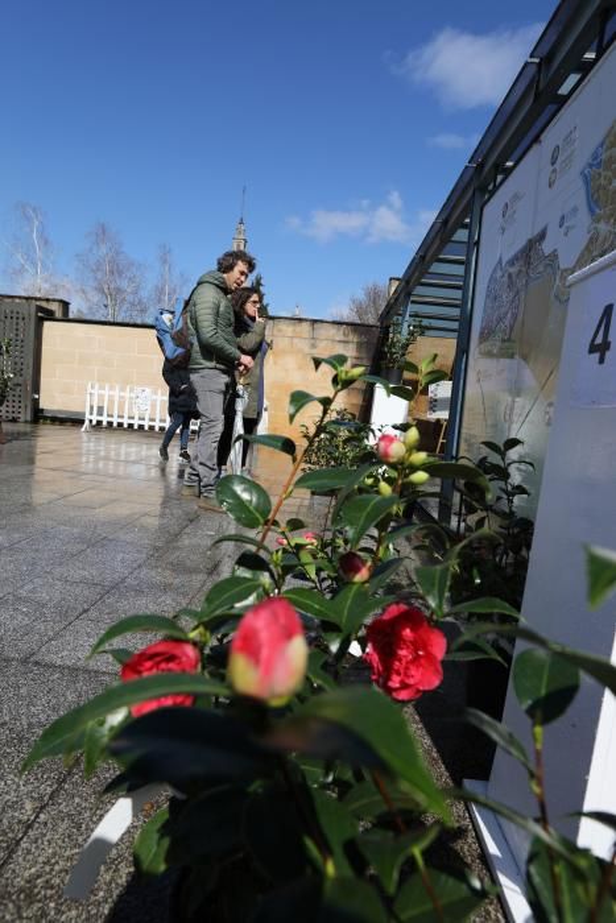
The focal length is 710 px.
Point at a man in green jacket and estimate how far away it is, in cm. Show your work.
Pixel: (214, 367)
Edges: (201, 506), (224, 253)
Apparent size = √((224 − 201)² + (506 − 253)²) = 254 px
Real size ≈ 152.9 cm
Depth = focal length × real size / apparent size = 710 × 152.9 / 254 = 427.4 cm
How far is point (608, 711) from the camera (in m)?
1.569
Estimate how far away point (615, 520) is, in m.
1.587
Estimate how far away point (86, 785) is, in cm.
195.2
